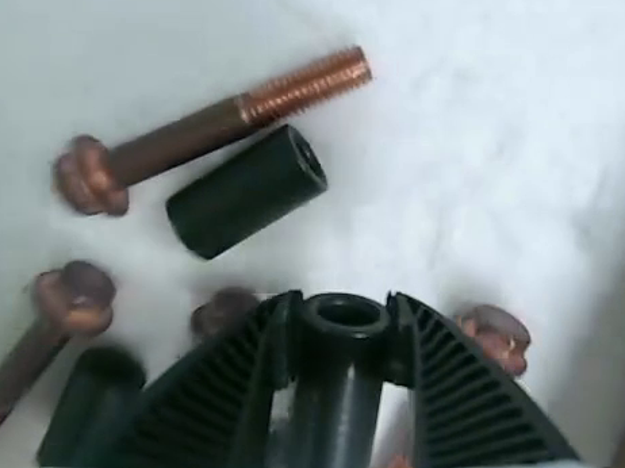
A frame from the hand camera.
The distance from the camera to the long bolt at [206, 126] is 138 millimetres.
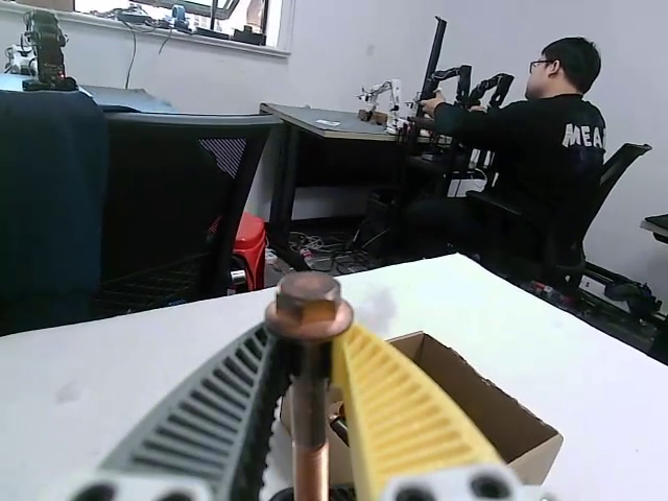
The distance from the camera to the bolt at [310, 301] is 105 millimetres.
